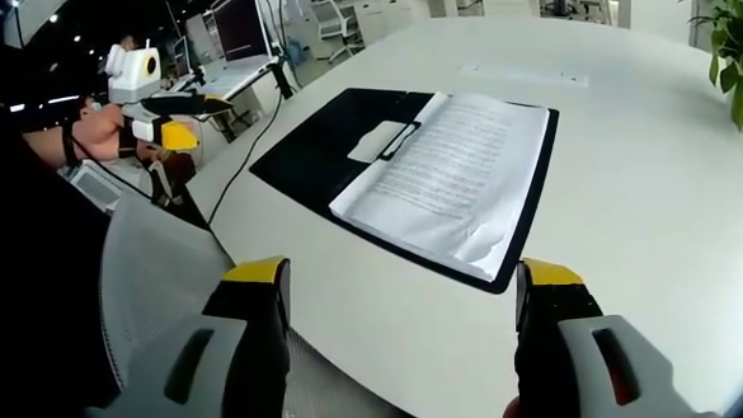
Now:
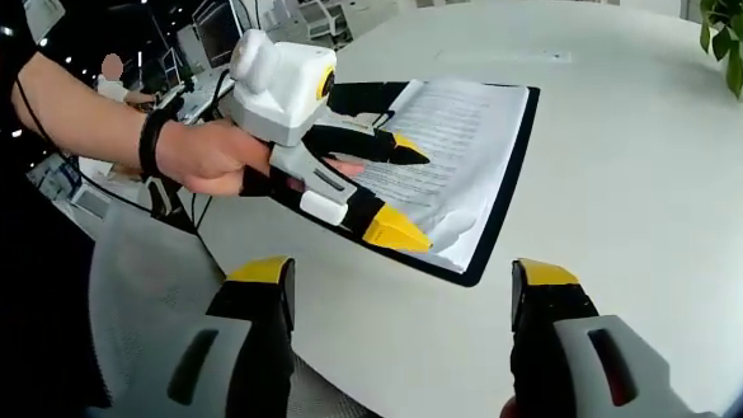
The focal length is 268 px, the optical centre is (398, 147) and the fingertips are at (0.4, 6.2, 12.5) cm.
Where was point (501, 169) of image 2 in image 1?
[525, 186]
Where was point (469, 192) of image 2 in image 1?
[497, 207]
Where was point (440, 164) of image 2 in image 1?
[469, 179]
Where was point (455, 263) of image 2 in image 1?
[486, 272]
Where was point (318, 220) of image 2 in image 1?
[344, 224]
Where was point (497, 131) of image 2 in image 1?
[521, 150]
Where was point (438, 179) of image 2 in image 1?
[468, 193]
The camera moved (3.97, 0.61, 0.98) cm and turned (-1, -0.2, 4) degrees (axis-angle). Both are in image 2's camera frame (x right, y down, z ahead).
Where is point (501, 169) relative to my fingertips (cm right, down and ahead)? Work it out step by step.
In image 1: (525, 186)
Lens distortion: too large to triangulate
Depth ≈ 27.1 cm
Right of the camera ≈ 11.0 cm
Down from the camera ≈ 2.3 cm
From the fingertips = (right, down, depth) - fingertips = (11.0, 2.3, 27.1) - (0.4, 6.2, 12.5) = (10.6, -3.9, 14.6) cm
Would closing now pinch that exact spot? no
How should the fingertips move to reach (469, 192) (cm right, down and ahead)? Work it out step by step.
In image 1: (497, 207)
Lens distortion: too large to triangulate
Depth ≈ 25.6 cm
Right of the camera ≈ 7.0 cm
Down from the camera ≈ 4.4 cm
From the fingertips = (right, down, depth) - fingertips = (7.0, 4.4, 25.6) - (0.4, 6.2, 12.5) = (6.6, -1.8, 13.1) cm
Would closing now pinch that exact spot? no
